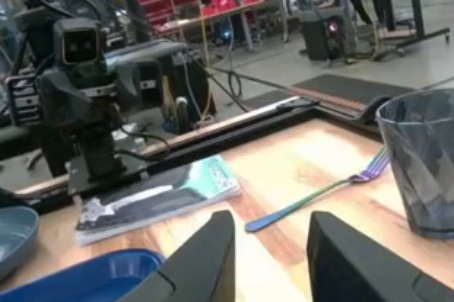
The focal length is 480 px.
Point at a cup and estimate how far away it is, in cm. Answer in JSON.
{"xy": [434, 152], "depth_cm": 37.8}
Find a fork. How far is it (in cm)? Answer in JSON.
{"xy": [375, 167], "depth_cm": 58.2}
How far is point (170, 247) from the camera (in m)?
0.531
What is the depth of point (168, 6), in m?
4.750
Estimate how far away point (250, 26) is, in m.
5.156
